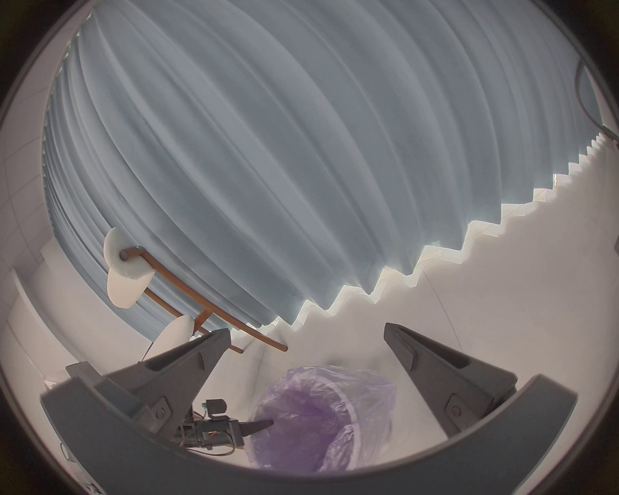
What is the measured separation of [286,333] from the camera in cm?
76.3

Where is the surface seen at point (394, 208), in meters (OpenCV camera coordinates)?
(0.249, -0.112, 0.442)

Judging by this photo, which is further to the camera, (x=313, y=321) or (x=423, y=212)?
(x=313, y=321)

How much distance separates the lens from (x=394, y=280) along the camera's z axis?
0.618m

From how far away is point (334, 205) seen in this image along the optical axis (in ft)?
1.618

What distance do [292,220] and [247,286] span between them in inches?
12.57

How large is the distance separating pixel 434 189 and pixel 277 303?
0.735 m

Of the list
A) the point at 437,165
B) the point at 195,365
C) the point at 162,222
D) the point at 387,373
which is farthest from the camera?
the point at 162,222

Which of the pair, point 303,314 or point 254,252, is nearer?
point 254,252

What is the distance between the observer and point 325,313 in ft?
2.360

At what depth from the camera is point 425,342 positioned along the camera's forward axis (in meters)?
0.060

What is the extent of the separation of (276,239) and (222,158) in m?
0.314

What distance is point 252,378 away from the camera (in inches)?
25.29

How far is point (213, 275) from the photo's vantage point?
677 mm

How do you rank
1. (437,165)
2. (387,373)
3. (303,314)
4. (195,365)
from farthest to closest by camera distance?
(303,314)
(387,373)
(437,165)
(195,365)

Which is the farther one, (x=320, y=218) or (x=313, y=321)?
(x=313, y=321)

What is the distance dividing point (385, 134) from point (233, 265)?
67.8 centimetres

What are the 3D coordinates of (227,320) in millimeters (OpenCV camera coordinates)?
(-297, 264, 543)

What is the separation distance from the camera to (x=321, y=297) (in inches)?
26.49

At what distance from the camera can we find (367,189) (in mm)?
408

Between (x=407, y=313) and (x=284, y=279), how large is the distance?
0.518 meters

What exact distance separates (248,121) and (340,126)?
217 millimetres

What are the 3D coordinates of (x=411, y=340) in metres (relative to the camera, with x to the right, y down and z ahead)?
(0.050, 0.045, 0.067)
